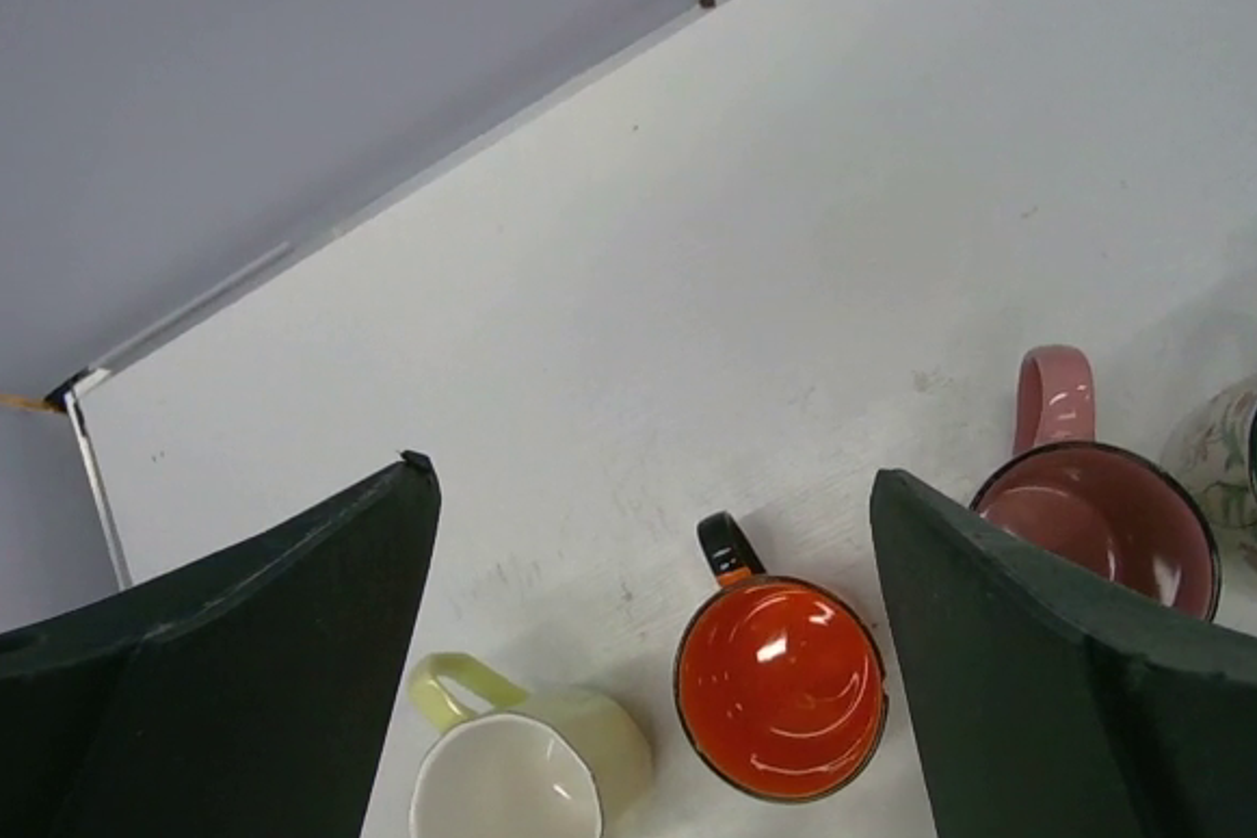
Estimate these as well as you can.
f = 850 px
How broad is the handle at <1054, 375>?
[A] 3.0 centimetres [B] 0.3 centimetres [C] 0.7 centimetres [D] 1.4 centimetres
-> [A]
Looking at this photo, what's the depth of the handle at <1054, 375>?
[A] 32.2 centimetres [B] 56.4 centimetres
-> [A]
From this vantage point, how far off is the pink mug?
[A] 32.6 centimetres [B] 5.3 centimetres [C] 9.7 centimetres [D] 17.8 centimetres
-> [A]
